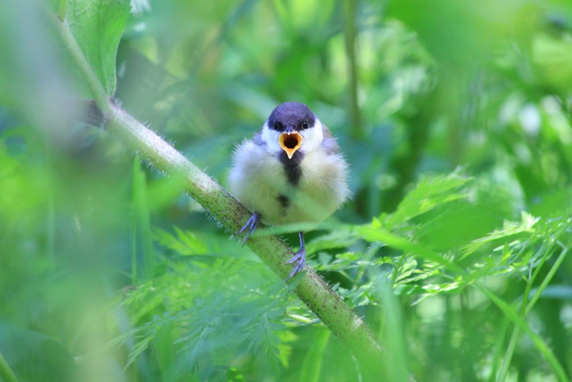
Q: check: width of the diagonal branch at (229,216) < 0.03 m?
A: yes
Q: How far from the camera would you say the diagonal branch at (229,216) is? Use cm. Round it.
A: 47 cm
